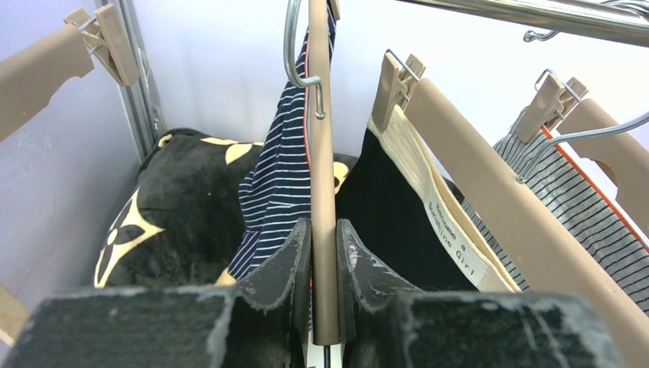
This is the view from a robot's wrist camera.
Prompt: What depth would a depth sensor at the camera report for the spot at pixel (x=45, y=113)? Reply in plain English.
Response: 16.0 inches.

Prompt: Which one's nearer, the spot at pixel (x=251, y=23) or the spot at pixel (x=626, y=135)? Reply in plain English.
Response: The spot at pixel (x=626, y=135) is in front.

Prompt: Camera-to-spot at pixel (x=86, y=182) range? Reply in plain English.
Response: 19.5 inches, roughly.

Prompt: Hey, which is nearer the camera, the spot at pixel (x=95, y=118) or the spot at pixel (x=37, y=116)? Reply in plain English.
Response: The spot at pixel (x=37, y=116) is the nearer one.

